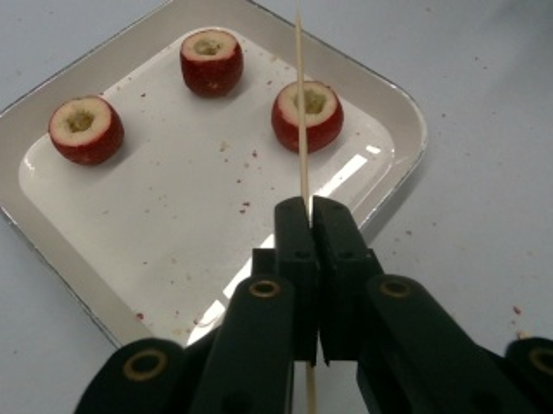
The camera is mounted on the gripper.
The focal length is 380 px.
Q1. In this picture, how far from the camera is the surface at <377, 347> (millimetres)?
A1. around 65 millimetres

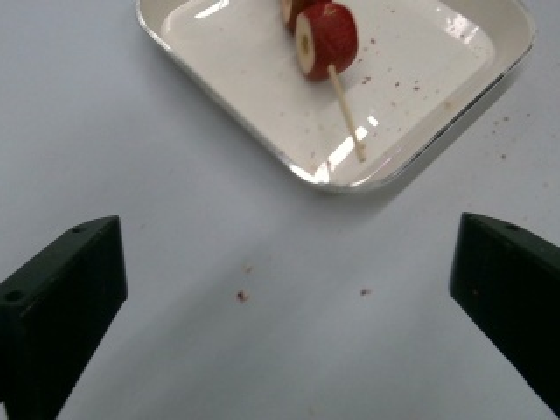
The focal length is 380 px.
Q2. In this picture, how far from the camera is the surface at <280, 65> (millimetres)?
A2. around 184 millimetres

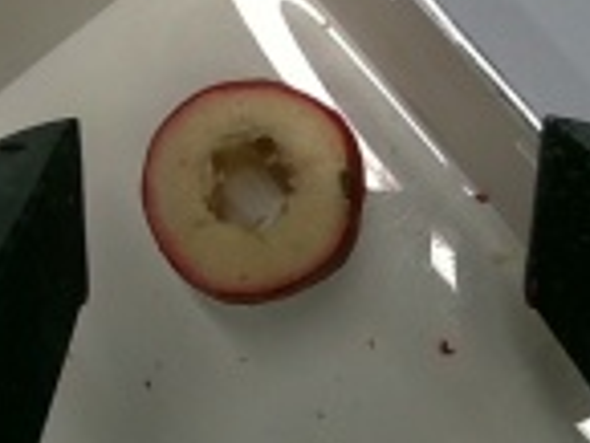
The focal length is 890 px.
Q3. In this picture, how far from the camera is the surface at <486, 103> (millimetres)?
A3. around 115 millimetres

